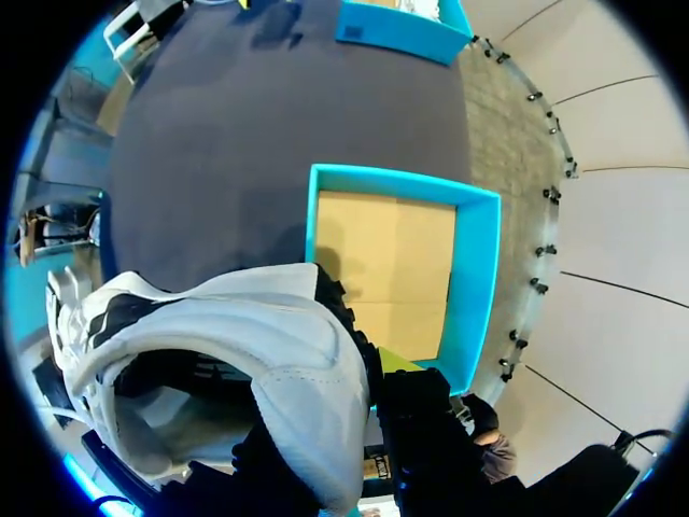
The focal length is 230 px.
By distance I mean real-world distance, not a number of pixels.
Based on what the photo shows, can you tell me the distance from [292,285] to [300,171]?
0.342m

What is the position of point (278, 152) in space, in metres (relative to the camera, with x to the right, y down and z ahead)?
(-0.156, -0.215, 0.376)

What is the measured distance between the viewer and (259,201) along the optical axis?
0.385 metres

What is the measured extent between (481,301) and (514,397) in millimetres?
1864

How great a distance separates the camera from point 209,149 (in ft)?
1.134

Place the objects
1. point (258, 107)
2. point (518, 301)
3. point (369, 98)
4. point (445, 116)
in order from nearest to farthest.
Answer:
1. point (258, 107)
2. point (369, 98)
3. point (445, 116)
4. point (518, 301)

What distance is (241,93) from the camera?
0.335m

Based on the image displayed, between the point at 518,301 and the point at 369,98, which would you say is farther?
the point at 518,301

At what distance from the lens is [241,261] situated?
39.4cm

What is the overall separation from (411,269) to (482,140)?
4.688ft

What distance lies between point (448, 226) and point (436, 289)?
13.5 cm

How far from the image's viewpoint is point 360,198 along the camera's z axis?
41.0 cm

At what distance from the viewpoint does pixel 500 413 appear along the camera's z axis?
144.7 cm

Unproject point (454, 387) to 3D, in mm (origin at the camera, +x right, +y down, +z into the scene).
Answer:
(189, 242, 375)

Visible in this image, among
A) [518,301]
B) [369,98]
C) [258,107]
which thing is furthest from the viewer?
[518,301]

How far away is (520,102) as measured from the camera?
1.258m

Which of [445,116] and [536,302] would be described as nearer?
[445,116]

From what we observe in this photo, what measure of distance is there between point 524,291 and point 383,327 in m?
1.679

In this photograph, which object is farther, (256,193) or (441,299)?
(441,299)

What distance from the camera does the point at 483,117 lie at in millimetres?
1237

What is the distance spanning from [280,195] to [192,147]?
0.815 feet

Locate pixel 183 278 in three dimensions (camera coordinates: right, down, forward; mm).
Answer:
(-372, 28, 373)

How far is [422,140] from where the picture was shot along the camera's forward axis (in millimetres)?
420
